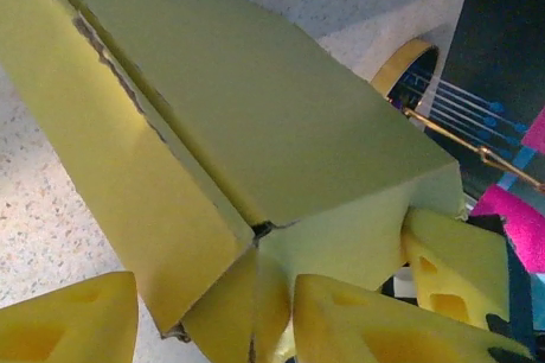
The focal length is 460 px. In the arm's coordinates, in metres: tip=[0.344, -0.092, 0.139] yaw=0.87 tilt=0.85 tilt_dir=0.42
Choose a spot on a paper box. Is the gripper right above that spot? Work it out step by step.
Paper box: pixel (238, 165)
Going straight down, the gripper lands at: (214, 298)
Gap right in the image ≈ 0.018 m
Gap up in the image ≈ 0.018 m
Image right, in the arm's axes = (cos(yaw), sin(yaw)) = (cos(0.87), sin(0.87)) = (0.645, 0.764)
Image up, in the arm's axes = (-sin(yaw), cos(yaw)) = (-0.764, 0.645)
Move = gap right × image right + gap up × image up = 0.018 × (0.645, 0.764) + 0.018 × (-0.764, 0.645) = (-0.002, 0.025) m
New position = tip + move = (0.344, -0.092) + (-0.002, 0.025) = (0.342, -0.067) m
Length of the move = √((-0.002)² + 0.025²) = 0.025 m
Lined up (within 0.02 m)? 0.025 ≥ 0.02, so no
